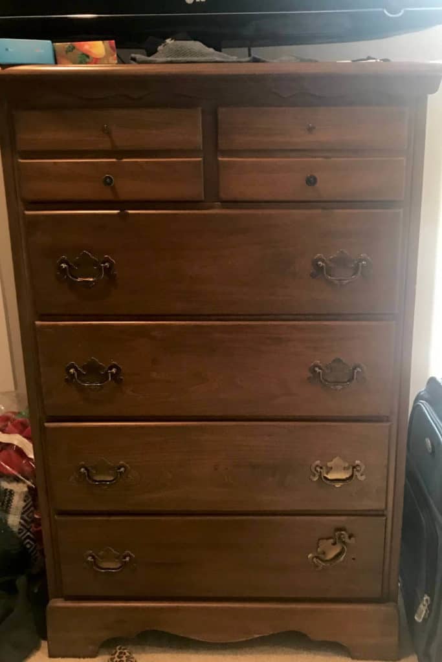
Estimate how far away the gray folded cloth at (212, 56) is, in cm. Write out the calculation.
Edges: (130, 60), (316, 60)
Real span ~ 34.1 cm
Span in the image = 316 - 130 = 186 px
Focal length ~ 610 px
Distance from the camera = focal length * real span / span in the image = 610 * 34.1 / 186 = 111.8 cm
